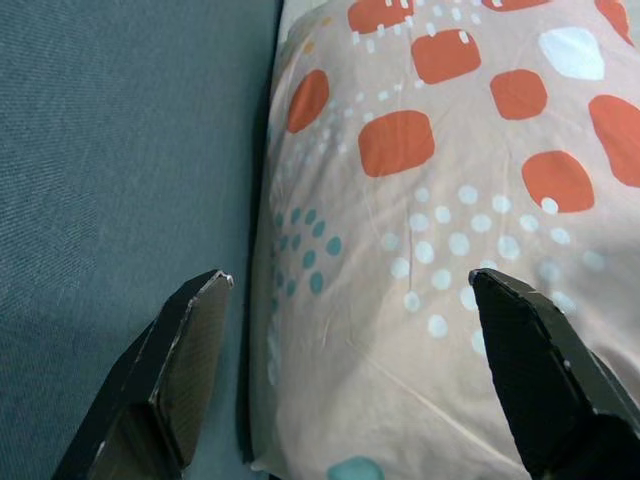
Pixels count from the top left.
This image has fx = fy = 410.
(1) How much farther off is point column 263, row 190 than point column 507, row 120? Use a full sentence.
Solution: Seen from the camera, point column 263, row 190 lies further off than point column 507, row 120 by about 0.133 m.
